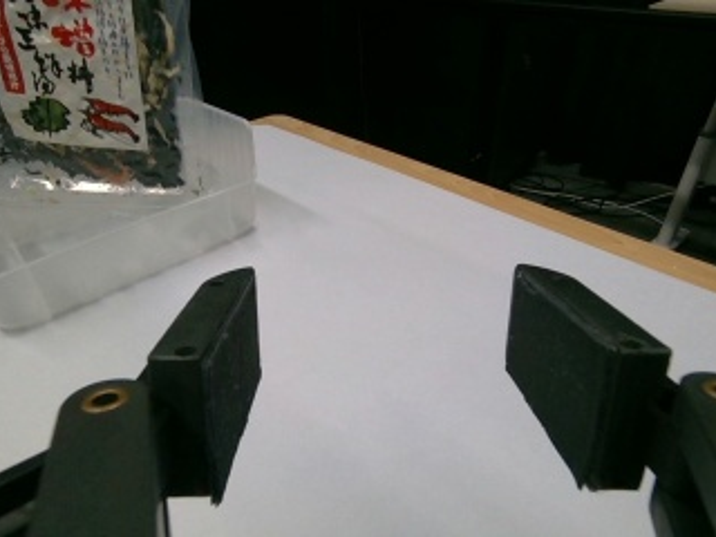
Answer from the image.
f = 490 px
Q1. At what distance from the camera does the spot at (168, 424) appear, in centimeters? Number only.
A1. 7

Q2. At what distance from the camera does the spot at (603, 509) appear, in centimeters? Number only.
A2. 23

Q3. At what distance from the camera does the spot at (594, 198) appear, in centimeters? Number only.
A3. 194

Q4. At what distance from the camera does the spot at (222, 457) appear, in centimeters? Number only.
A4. 7

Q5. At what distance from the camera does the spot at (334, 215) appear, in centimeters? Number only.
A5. 46

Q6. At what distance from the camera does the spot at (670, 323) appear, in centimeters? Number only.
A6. 33

